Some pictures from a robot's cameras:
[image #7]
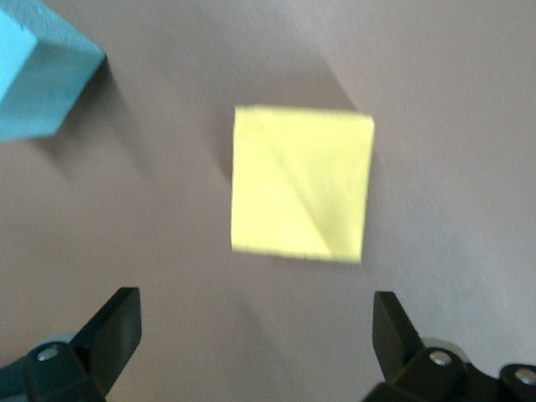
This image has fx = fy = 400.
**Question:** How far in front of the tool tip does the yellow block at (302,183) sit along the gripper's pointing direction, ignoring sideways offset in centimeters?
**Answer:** About 1.7 cm, forward only.

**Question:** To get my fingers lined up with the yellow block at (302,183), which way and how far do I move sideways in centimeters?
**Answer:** Maybe 1.9 cm right.

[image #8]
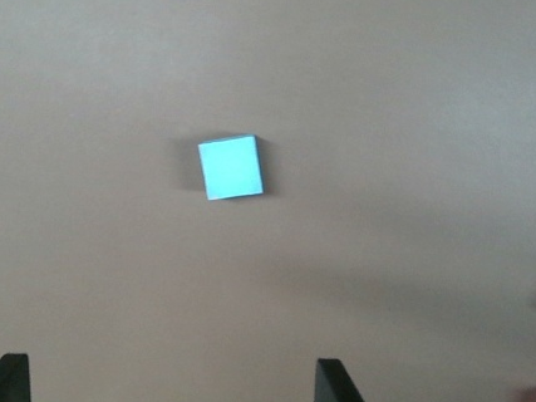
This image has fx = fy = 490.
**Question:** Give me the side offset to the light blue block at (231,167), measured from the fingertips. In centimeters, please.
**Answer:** 3.9 cm right, more or less.

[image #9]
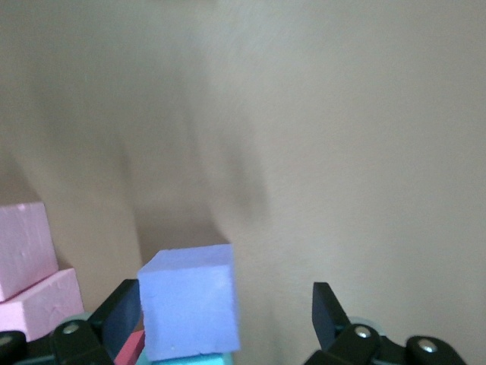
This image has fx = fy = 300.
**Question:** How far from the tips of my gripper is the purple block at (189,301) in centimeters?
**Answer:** Distance is 2.1 cm.

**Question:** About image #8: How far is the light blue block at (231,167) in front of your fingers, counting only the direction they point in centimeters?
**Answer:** About 35.8 cm along the axis.

